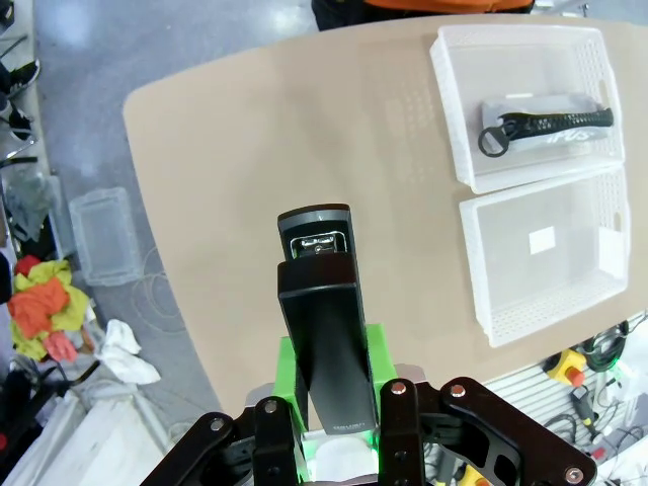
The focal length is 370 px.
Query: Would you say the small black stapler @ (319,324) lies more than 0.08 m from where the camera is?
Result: Yes
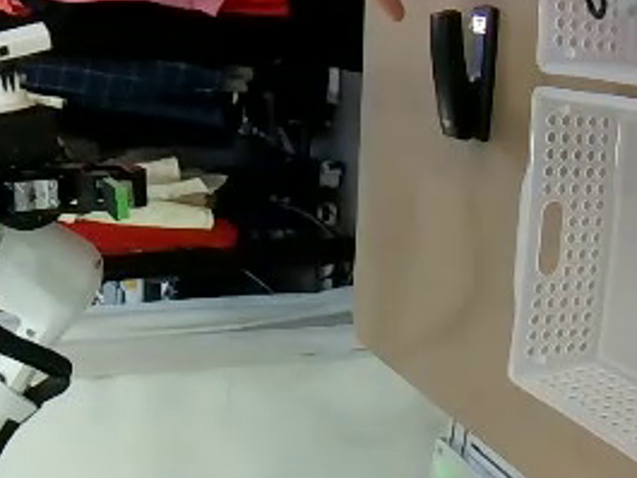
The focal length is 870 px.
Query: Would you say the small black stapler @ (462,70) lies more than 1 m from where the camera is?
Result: No
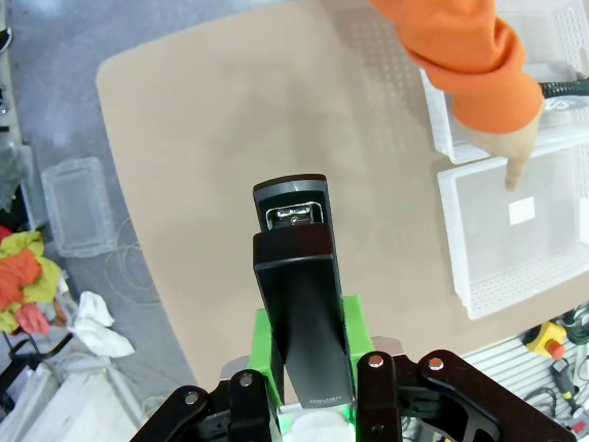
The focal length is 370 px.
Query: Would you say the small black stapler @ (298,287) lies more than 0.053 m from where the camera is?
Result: Yes
